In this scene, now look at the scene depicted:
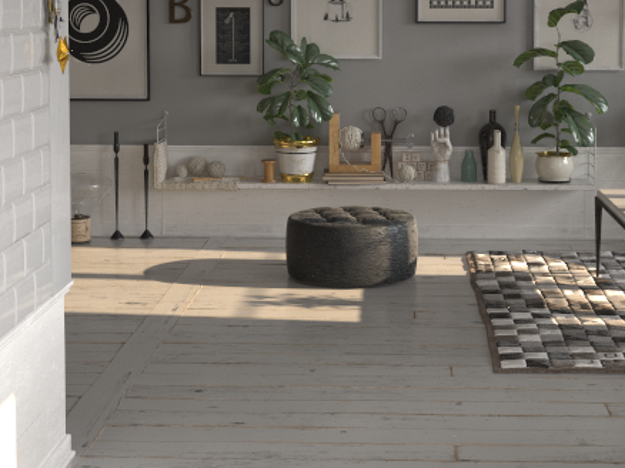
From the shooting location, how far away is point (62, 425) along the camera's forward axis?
4319 millimetres

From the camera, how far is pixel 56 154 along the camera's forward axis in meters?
4.04

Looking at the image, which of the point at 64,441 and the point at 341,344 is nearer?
the point at 64,441

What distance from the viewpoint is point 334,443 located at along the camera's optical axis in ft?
14.7

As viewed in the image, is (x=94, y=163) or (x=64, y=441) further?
(x=94, y=163)

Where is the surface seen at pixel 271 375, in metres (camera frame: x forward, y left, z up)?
(5.26, 0.16, -0.57)

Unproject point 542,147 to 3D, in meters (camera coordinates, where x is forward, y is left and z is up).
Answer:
(8.08, -1.48, 0.55)

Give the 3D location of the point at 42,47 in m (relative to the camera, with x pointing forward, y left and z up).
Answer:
(3.83, 0.82, 0.57)

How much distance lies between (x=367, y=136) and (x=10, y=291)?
4.76 m

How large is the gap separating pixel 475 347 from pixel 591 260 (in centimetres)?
199

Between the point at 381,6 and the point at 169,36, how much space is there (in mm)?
1393

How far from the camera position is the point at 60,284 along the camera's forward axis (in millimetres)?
4149

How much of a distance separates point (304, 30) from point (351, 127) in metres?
0.71

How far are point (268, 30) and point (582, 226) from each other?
240cm

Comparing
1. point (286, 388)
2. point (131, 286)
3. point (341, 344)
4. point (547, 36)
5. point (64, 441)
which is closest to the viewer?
point (64, 441)

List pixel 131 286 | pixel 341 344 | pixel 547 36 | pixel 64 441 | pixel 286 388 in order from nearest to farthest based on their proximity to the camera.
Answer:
1. pixel 64 441
2. pixel 286 388
3. pixel 341 344
4. pixel 131 286
5. pixel 547 36

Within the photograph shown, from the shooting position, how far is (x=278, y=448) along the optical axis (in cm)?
444

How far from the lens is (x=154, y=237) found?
8297mm

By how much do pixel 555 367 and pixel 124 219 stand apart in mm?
3872

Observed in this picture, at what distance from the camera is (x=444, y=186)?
311 inches

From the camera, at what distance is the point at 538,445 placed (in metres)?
4.44

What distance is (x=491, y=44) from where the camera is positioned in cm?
801

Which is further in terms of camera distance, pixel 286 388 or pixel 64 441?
pixel 286 388
